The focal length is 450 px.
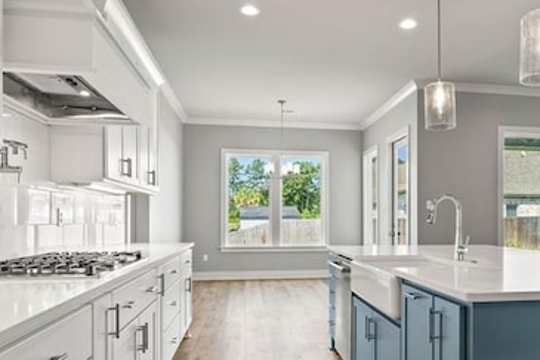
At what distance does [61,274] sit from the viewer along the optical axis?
6.31ft

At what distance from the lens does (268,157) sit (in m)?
8.12

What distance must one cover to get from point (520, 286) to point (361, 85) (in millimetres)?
4505

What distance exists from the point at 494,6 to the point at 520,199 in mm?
3043

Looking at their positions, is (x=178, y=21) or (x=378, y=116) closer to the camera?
(x=178, y=21)

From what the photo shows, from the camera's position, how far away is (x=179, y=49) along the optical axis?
4.68 m

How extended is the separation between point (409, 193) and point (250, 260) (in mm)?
3274

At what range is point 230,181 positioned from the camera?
26.4 feet

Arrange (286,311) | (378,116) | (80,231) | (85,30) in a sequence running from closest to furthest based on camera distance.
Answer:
1. (85,30)
2. (80,231)
3. (286,311)
4. (378,116)

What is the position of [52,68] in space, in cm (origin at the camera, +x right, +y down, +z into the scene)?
(-78, -40, 180)

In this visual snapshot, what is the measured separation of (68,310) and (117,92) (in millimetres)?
1159

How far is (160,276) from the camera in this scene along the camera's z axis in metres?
2.93

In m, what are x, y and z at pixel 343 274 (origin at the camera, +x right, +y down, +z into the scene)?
(0.55, 0.70, 3.23)

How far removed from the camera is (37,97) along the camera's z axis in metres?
2.57

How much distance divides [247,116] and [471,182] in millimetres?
3839

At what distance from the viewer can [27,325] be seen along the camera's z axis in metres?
1.19

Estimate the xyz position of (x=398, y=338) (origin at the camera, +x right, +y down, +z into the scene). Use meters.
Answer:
(0.63, 0.77, 2.09)

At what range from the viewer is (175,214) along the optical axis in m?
6.95

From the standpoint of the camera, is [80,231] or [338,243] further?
[338,243]

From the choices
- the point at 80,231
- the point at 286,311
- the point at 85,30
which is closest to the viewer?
the point at 85,30

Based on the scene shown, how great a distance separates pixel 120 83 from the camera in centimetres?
234

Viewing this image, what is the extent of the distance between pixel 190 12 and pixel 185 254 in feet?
6.60
